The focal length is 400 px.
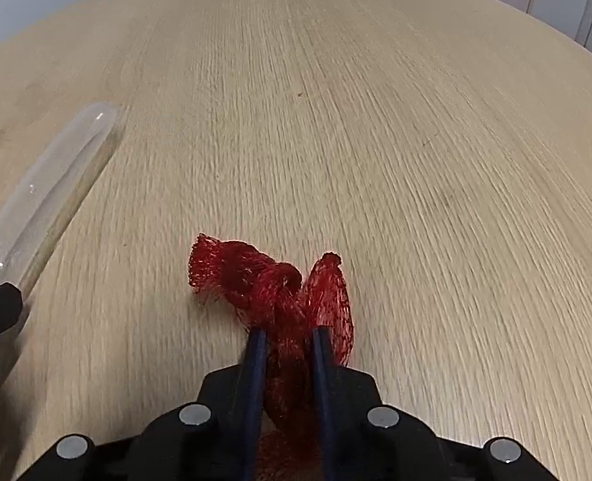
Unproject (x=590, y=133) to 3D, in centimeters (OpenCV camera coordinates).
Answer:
(20.8, -7.6, 21.7)

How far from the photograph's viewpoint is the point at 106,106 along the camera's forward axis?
0.783 feet

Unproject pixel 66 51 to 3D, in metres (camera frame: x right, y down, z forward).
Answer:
(-0.225, -0.187, 0.313)

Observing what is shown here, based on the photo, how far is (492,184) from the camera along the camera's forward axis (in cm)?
18.5

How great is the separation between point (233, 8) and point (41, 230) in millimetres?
288

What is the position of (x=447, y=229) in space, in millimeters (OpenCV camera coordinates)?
(67, -5, 168)

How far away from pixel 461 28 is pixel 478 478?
1.212ft

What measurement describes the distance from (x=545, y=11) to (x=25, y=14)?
2133mm

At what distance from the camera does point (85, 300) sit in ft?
0.491

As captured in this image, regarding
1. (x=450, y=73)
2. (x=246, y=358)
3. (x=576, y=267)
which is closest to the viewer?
(x=246, y=358)

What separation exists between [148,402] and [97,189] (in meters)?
0.118

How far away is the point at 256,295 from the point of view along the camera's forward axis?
0.119m

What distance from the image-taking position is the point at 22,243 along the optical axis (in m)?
0.164

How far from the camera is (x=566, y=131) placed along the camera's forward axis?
0.709 feet

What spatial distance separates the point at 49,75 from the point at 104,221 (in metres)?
0.216

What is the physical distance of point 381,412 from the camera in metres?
0.076

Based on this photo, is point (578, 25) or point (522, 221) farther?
point (578, 25)

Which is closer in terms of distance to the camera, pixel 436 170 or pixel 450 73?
pixel 436 170

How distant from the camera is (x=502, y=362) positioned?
0.427ft

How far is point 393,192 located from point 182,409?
139 millimetres

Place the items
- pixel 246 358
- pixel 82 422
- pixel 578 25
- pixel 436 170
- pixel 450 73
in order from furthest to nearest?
pixel 578 25, pixel 450 73, pixel 436 170, pixel 82 422, pixel 246 358

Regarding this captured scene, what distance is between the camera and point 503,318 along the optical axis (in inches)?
5.55

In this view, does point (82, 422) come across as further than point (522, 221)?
No
